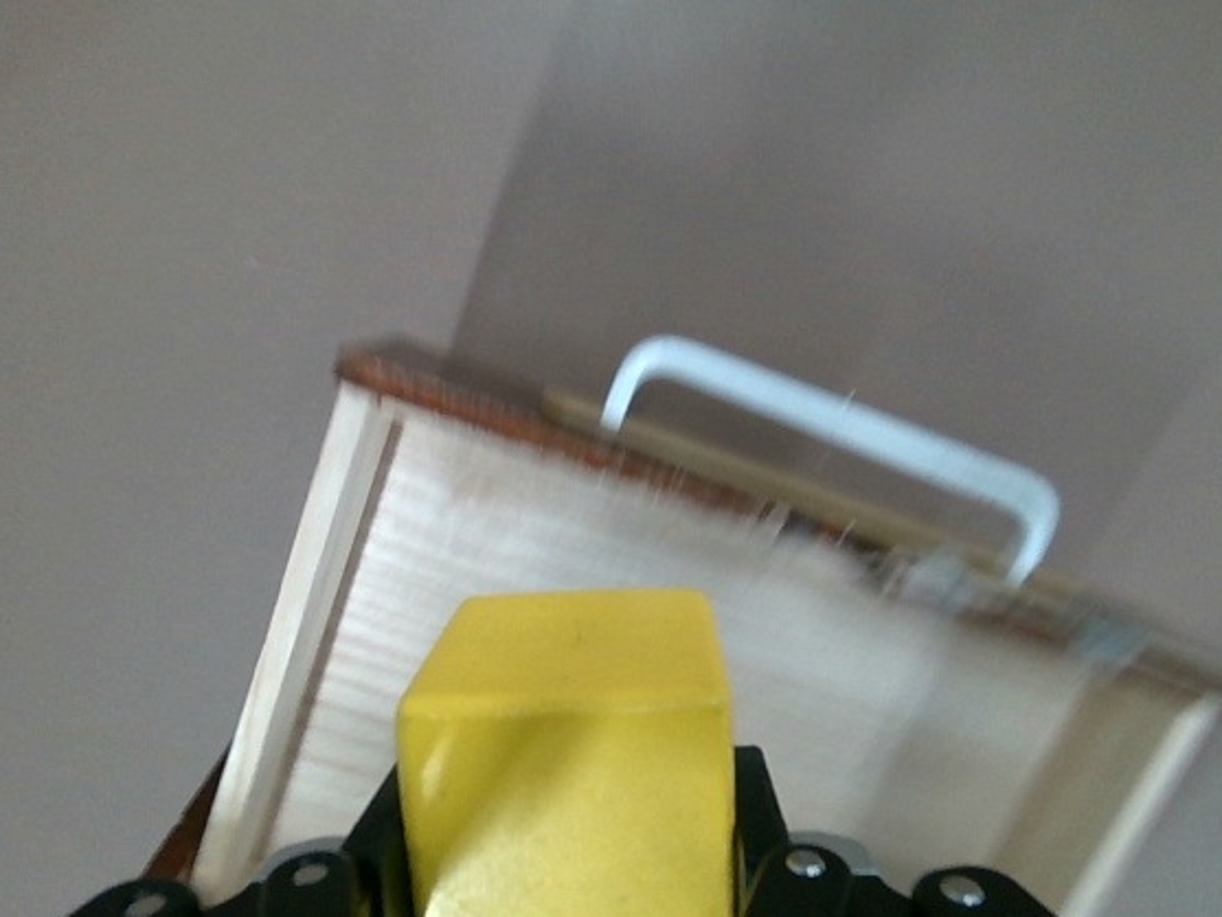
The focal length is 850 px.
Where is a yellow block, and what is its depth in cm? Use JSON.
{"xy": [567, 742], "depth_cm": 11.9}
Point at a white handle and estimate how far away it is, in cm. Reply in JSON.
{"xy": [922, 453], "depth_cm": 29.4}
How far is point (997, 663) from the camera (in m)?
0.347
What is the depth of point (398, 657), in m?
0.334
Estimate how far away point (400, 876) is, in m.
0.128
